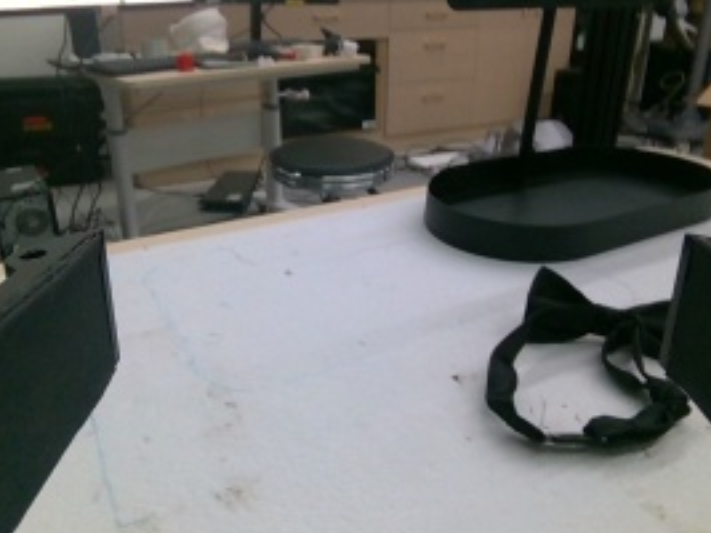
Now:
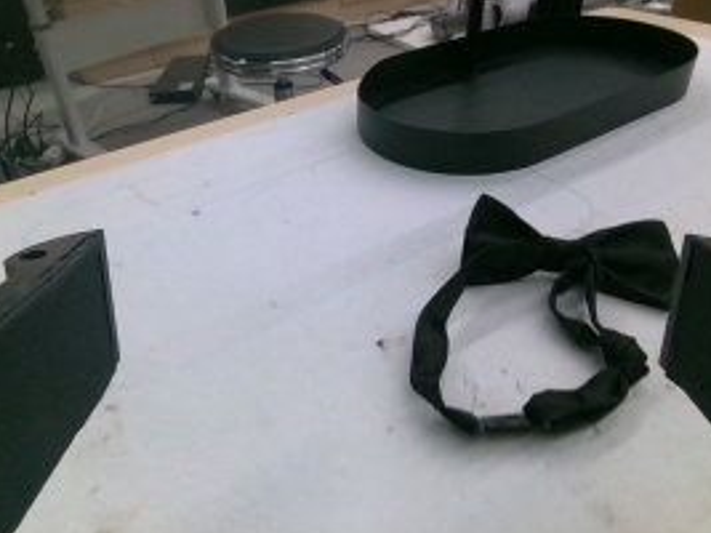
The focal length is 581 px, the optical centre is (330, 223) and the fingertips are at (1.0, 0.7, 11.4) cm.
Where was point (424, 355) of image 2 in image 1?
[498, 380]
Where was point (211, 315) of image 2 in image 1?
[309, 347]
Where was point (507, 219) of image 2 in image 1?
[563, 288]
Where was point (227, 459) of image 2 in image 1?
[332, 448]
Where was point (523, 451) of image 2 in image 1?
[583, 462]
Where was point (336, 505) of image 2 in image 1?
[427, 487]
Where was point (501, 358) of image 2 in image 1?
[561, 396]
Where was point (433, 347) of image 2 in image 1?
[504, 375]
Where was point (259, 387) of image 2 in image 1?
[354, 400]
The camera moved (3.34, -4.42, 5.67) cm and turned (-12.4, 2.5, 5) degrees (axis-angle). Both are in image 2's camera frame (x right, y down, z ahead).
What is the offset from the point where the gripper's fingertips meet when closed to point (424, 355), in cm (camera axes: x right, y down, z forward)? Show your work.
Match in image 1: (498, 380)
Lens distortion: small
Without the rotation = (498, 380) rotated by (12.4, -2.5, -5) degrees = (473, 236)
Shift in y = 236 - 355 = -119 px
Pixels from centre = 236 - 223 = 13 px
Depth = (focal length * move down - pixels from centre * move ahead) / shift = (581 * (-4.42) - 13 * 5.67) / (-119) = (-2568.02 - 73.71) / (-119) = -2641.73 / (-119) = 22.2 cm
Right of the camera = (x - centre x) * depth / focal length = (424 - 330) * 22.2 / 581 = 3.6 cm
Down from the camera = (y - centre y) * depth / focal length = (355 - 223) * 22.2 / 581 = 5.0 cm
From the fingertips = (right, down, depth) - fingertips = (3.6, 5.0, 22.2) - (1.0, 0.7, 11.4) = (2.6, 4.3, 10.8) cm
Is that point where the fingertips would close? no
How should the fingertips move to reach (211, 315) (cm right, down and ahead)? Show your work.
Match in image 1: (309, 347)
Lens distortion: small
Without the rotation = (309, 347) rotated by (12.4, -2.5, -5) degrees = (289, 222)
Shift in y = 222 - 315 = -93 px
Pixels from centre = 222 - 223 = -1 px
Depth = (focal length * move down - pixels from centre * move ahead) / shift = (581 * (-4.42) - (-1) * 5.67) / (-93) = (-2568.02 - (-5.67)) / (-93) = -2562.35 / (-93) = 27.6 cm
Right of the camera = (x - centre x) * depth / focal length = (211 - 330) * 27.6 / 581 = -5.7 cm
Down from the camera = (y - centre y) * depth / focal length = (315 - 223) * 27.6 / 581 = 4.4 cm
From the fingertips = (right, down, depth) - fingertips = (-5.7, 4.4, 27.6) - (1.0, 0.7, 11.4) = (-6.7, 3.7, 16.2) cm
Is that point where the fingertips would close? no
